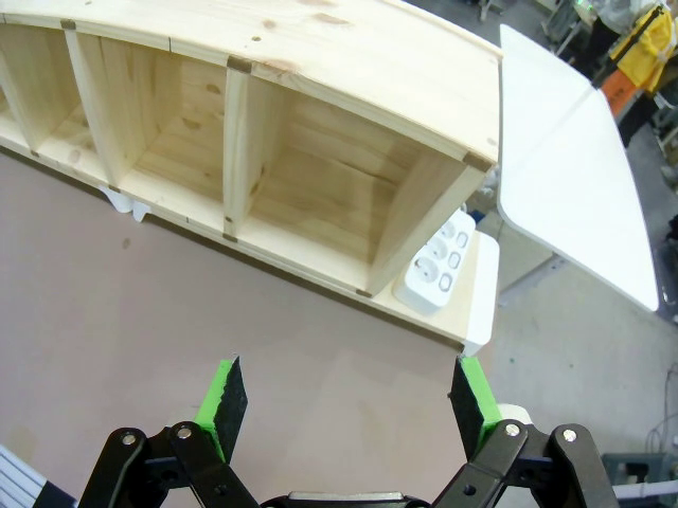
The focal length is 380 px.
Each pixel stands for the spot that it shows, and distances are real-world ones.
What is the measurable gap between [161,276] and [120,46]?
0.31 meters

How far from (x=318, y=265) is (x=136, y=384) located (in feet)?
0.94

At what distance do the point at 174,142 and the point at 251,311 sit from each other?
0.905 feet

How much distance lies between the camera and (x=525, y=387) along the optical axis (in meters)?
1.59

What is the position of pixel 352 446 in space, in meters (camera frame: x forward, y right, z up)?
(0.464, 0.017, -0.241)

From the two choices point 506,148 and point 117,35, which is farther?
point 506,148

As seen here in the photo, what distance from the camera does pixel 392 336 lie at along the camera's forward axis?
1.798 feet

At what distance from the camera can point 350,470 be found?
0.45 m

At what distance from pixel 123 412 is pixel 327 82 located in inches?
17.33

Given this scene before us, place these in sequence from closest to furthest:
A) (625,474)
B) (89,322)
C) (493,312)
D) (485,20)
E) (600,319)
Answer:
(89,322) < (493,312) < (625,474) < (600,319) < (485,20)

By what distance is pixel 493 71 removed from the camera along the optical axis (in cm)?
32.4

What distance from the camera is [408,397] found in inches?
20.14

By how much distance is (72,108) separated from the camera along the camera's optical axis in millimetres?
491

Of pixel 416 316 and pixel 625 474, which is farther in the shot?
pixel 625 474

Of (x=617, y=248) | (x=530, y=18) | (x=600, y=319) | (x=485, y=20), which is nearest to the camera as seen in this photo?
(x=617, y=248)

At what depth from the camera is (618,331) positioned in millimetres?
1933

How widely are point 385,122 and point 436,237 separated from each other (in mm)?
302

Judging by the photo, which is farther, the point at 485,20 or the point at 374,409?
the point at 485,20

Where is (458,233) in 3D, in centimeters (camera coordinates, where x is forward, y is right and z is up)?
(55.4, 17.7, 4.3)

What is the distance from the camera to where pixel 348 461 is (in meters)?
0.45

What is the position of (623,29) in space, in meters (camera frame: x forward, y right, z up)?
(2.144, 2.402, 1.975)

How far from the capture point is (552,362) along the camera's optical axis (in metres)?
1.69

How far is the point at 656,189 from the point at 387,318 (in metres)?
4.07
